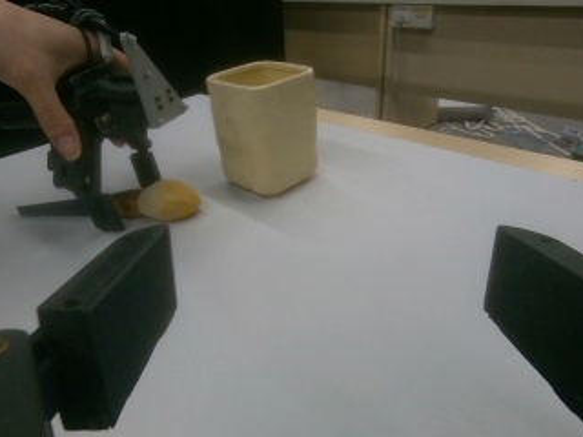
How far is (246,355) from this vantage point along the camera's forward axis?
241mm

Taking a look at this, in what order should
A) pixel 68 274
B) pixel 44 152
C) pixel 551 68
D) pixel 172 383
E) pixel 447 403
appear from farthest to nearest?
pixel 551 68 > pixel 44 152 > pixel 68 274 > pixel 172 383 > pixel 447 403

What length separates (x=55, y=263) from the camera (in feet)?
1.084

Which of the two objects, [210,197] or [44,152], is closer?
[210,197]

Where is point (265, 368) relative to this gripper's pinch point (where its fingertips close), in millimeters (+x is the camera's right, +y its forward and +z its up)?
(-25, 121, -80)

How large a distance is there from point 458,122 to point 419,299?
2268mm

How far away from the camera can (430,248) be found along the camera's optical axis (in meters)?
0.315

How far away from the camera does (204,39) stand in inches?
33.88

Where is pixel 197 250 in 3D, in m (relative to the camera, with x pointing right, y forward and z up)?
(-0.079, 0.333, -0.027)

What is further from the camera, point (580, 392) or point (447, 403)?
point (447, 403)

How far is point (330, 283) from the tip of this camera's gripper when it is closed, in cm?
18.3

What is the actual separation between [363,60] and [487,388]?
5.585 feet

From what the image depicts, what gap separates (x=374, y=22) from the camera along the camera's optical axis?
159.9 cm

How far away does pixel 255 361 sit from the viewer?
0.238m

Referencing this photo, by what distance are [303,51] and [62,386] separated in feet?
6.507

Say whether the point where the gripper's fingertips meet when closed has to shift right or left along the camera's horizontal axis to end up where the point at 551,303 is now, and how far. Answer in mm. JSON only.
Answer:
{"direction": "right", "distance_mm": 44}

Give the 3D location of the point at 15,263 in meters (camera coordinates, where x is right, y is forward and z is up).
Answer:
(-0.235, 0.334, -0.038)

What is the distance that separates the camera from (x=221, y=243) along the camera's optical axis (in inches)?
13.40

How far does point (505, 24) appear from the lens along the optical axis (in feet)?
4.555

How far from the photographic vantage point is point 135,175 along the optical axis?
455 mm

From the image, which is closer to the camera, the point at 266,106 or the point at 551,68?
the point at 266,106

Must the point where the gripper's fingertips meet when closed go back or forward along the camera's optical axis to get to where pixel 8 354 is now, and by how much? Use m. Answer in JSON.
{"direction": "back", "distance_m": 0.056}

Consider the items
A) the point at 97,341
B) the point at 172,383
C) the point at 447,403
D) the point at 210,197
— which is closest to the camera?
the point at 97,341

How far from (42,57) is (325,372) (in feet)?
0.985

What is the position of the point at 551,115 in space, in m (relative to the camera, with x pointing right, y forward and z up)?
(0.958, 1.446, 0.380)

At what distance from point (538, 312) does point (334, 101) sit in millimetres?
1954

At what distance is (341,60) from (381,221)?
5.252ft
